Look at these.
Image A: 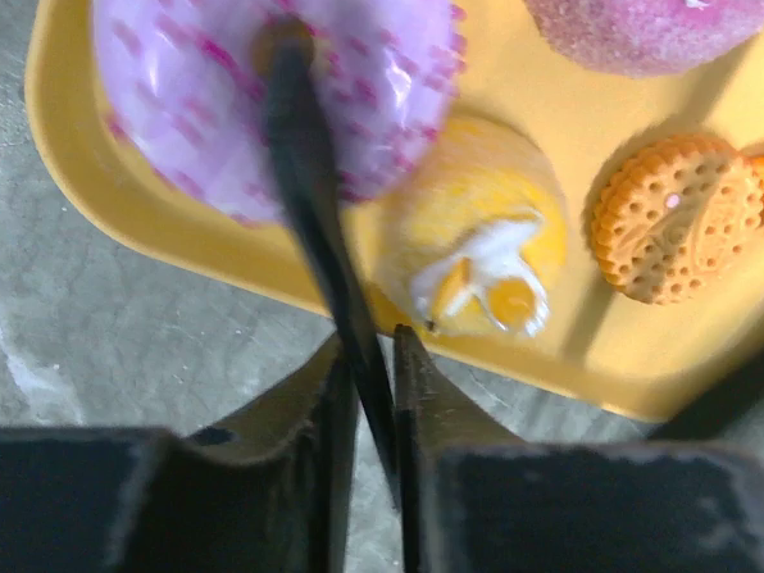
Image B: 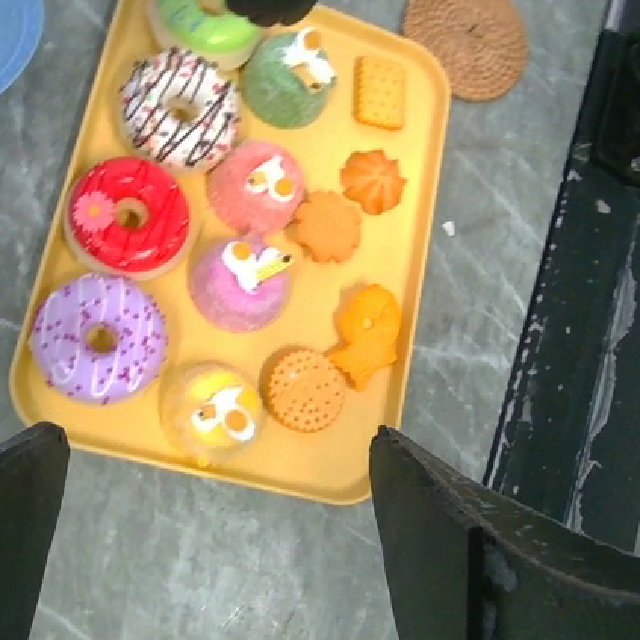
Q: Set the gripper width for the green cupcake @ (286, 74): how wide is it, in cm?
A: 5.3
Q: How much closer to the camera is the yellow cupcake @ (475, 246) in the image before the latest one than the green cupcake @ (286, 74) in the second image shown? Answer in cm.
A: 26.2
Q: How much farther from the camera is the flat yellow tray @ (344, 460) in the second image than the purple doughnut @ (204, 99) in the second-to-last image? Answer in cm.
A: 29.2
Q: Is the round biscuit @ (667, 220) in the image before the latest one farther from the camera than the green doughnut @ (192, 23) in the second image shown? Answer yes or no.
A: no
